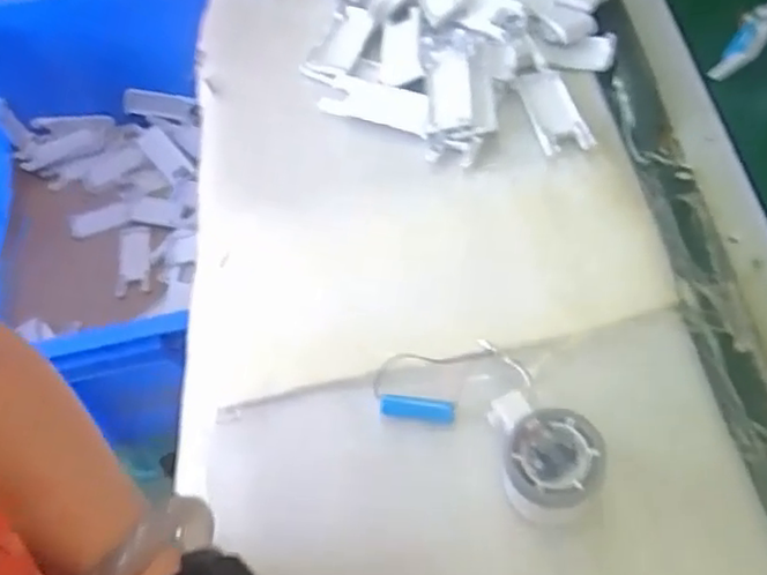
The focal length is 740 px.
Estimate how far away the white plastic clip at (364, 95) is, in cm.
66.3
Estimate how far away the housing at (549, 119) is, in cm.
64.5
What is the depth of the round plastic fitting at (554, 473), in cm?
45.0
